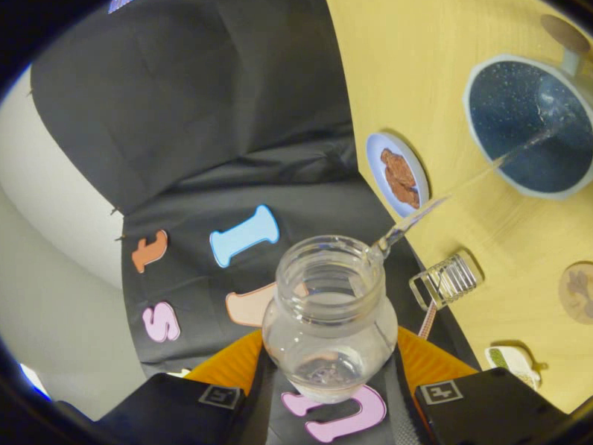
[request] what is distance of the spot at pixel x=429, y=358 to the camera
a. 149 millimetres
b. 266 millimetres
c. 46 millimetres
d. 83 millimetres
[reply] d.
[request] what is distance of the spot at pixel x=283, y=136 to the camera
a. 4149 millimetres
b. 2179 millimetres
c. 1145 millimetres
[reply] c.
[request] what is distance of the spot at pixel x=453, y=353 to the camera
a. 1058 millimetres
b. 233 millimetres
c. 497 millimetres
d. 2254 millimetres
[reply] c.
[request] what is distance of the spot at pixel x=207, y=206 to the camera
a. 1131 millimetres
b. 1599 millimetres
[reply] a.
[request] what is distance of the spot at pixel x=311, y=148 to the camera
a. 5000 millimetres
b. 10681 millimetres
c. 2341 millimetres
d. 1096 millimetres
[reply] d.
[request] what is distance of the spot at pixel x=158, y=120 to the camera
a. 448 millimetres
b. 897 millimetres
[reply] b.
